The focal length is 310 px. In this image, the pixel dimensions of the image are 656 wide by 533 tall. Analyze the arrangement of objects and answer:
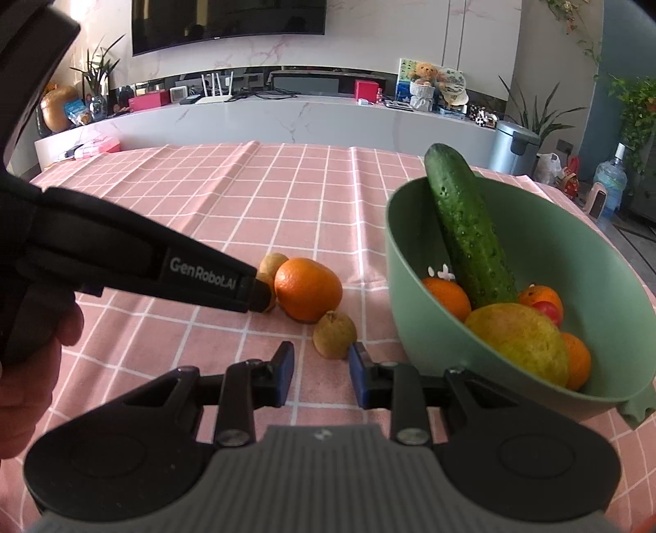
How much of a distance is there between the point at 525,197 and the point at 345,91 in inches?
68.18

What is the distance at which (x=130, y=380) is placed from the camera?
0.151 metres

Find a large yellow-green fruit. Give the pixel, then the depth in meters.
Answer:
(520,340), 0.111 meters

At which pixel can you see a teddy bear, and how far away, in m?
[427,72], 1.369 m

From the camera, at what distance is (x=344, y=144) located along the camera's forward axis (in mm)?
1533

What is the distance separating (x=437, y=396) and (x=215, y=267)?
91 millimetres

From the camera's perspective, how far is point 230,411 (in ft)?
0.217

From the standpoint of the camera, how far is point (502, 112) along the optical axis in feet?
4.963

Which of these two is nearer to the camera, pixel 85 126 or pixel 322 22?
pixel 322 22

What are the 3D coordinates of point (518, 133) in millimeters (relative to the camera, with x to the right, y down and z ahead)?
(892, -659, 1097)

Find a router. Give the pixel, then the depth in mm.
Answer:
(215,96), 1485 mm

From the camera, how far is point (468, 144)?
1.465 metres

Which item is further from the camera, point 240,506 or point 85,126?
point 85,126

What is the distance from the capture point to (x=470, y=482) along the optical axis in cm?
4.0

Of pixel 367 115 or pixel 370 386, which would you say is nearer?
pixel 370 386

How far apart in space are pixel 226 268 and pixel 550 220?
241 mm

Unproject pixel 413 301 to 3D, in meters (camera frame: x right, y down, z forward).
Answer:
(0.036, 0.010, 0.122)

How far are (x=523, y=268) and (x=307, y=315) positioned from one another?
0.621 ft

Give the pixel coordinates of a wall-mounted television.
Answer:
(229, 20)

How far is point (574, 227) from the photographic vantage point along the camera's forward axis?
0.184 meters

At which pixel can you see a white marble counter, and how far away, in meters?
[267, 118], 1.447 meters

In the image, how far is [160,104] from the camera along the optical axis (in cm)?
147.4
